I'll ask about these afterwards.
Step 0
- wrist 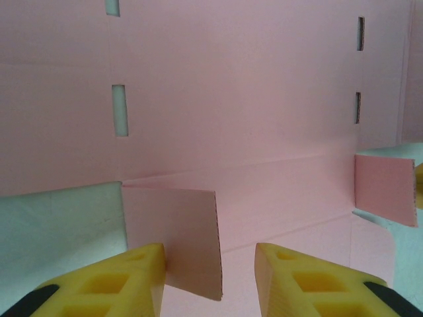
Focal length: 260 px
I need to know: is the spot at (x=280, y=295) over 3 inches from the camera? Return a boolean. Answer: false
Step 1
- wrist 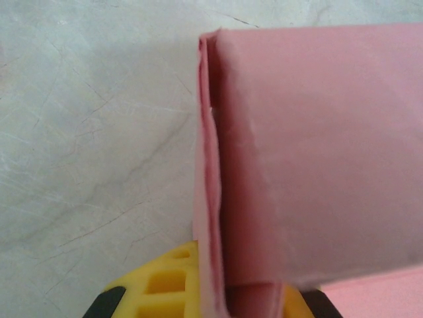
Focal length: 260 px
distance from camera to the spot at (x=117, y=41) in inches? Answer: 6
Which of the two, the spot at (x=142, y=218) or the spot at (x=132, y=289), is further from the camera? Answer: spot at (x=142, y=218)
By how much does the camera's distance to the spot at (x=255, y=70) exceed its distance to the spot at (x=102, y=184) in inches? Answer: 1
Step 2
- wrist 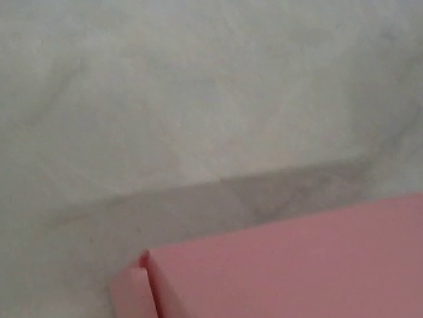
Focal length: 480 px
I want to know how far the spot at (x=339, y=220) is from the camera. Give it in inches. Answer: 8
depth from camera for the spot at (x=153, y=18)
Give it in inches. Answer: 10
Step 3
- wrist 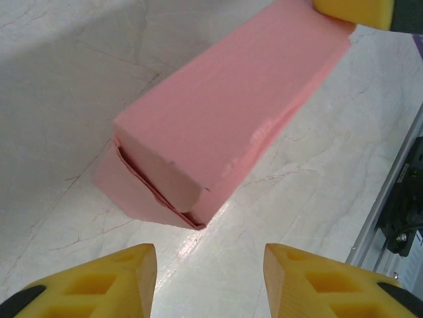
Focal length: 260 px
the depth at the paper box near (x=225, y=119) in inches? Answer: 4
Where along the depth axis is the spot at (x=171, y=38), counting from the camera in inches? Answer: 8
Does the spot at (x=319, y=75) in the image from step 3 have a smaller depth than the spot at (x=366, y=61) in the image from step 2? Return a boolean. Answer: true
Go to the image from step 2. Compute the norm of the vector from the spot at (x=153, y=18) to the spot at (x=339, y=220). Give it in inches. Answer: 5
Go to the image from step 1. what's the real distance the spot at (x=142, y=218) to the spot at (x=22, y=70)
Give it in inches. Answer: 4
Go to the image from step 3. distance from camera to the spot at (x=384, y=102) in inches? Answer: 15
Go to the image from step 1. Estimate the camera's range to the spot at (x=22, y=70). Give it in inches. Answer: 5
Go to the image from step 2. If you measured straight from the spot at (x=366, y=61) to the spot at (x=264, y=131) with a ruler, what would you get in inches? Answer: 4
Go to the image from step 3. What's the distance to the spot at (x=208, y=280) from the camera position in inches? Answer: 8
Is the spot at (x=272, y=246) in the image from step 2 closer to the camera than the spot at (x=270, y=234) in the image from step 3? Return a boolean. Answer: true
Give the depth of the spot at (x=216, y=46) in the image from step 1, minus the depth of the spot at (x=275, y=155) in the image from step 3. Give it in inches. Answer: -4
